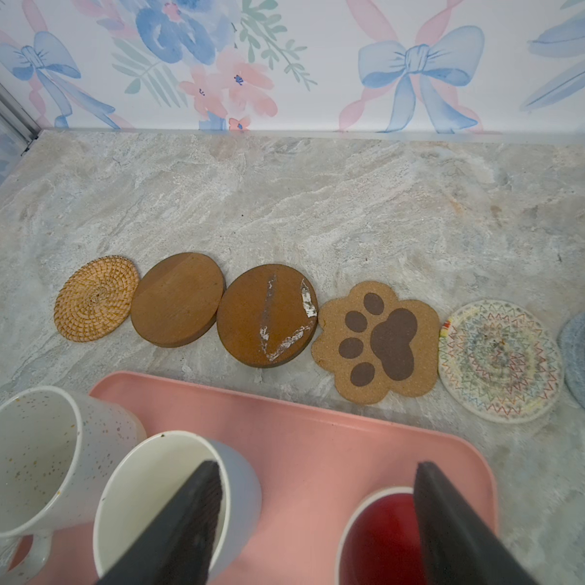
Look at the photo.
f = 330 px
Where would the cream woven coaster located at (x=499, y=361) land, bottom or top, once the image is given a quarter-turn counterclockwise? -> top
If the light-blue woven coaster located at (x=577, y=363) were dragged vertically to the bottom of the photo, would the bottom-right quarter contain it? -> yes
